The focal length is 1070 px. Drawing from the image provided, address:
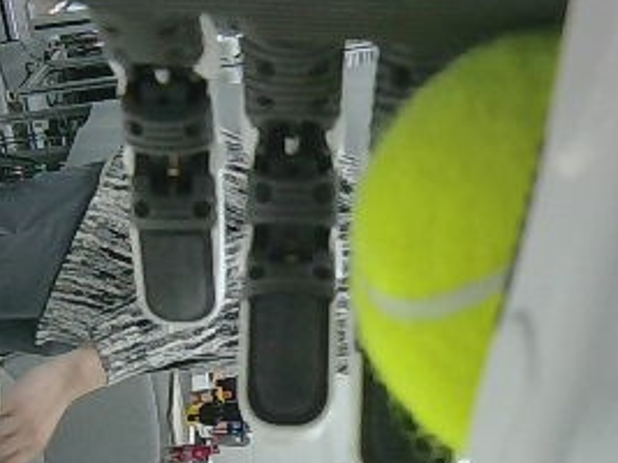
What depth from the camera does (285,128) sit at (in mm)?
175

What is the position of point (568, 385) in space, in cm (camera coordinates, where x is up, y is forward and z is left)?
(-1.1, 7.9, -1.9)

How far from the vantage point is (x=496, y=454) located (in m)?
0.084

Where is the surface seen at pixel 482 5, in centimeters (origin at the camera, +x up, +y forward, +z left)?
(1.9, 9.5, -1.5)

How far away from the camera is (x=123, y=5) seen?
0.318ft

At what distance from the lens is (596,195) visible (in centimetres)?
7.5

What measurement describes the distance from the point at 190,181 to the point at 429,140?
9.5 centimetres

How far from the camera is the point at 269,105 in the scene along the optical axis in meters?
0.169

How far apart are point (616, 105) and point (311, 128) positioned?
105 mm

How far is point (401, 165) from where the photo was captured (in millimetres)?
102

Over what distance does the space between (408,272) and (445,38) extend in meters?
0.022

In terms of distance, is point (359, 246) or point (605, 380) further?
point (359, 246)

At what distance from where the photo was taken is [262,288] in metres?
0.190

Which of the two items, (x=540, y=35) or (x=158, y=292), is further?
(x=158, y=292)

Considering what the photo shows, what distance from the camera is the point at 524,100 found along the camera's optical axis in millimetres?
95

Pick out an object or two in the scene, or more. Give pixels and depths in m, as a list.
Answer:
- ball (445,211): 0.100 m
